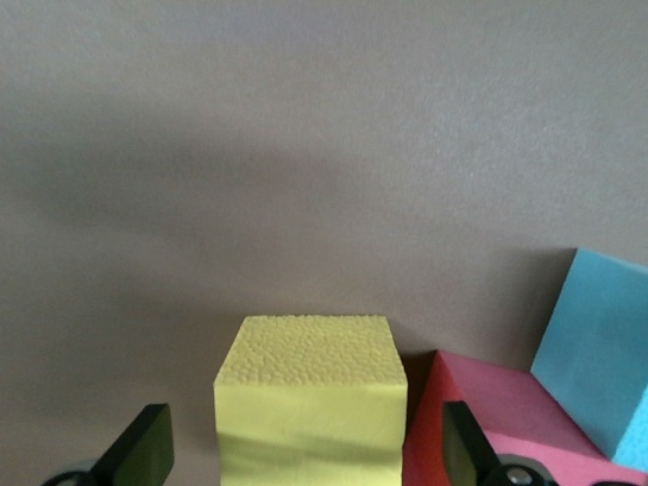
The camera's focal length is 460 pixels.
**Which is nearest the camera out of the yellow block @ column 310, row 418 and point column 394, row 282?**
yellow block @ column 310, row 418

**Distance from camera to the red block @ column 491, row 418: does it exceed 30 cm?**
No

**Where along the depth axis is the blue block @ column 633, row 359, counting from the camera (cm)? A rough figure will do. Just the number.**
14

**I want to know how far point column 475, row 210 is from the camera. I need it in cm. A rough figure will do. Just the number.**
18

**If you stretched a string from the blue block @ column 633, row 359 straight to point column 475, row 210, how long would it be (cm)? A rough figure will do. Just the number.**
8

